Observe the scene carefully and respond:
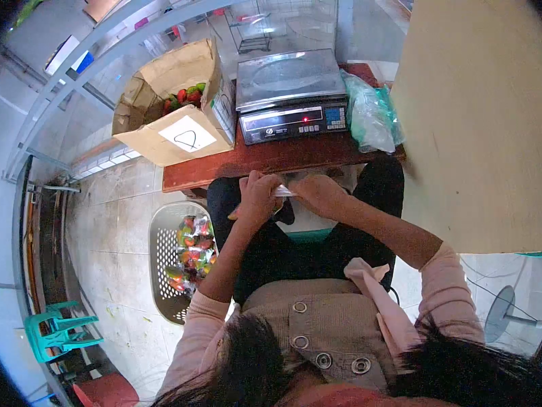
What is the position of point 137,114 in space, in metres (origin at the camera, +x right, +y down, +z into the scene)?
(-0.504, -0.330, 0.612)

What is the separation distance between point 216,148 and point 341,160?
39.7 cm

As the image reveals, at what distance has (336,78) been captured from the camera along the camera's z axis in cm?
54.5

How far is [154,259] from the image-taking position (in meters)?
0.704

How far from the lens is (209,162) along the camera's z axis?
697 mm

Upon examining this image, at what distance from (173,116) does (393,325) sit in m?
0.586

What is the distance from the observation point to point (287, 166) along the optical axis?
643 mm

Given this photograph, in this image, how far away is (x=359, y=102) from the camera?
0.552 m

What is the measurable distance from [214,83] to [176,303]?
824mm

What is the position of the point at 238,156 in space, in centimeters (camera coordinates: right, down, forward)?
(-10.9, -15.4, 67.0)

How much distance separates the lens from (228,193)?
0.598 meters

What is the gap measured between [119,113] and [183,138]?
28.6cm

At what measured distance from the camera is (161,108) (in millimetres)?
729

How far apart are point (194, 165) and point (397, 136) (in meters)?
0.718

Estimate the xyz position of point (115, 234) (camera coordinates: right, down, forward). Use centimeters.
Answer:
(-116.7, 23.9, 122.8)

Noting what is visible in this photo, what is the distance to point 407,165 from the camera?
55.4 centimetres

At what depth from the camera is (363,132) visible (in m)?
0.569

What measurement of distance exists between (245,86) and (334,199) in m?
0.480
